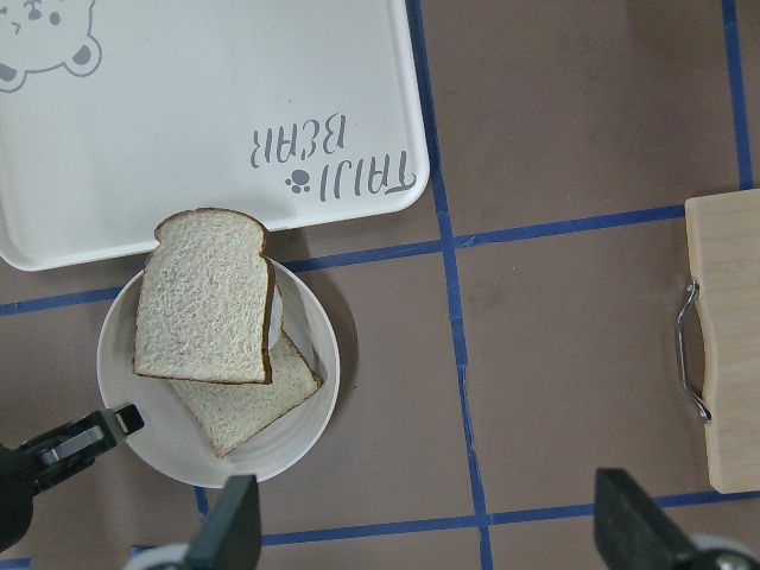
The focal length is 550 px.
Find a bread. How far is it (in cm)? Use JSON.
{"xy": [204, 305], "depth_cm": 42.8}
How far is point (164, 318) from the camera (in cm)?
43.2
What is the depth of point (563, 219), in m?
0.446
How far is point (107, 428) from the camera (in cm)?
39.8
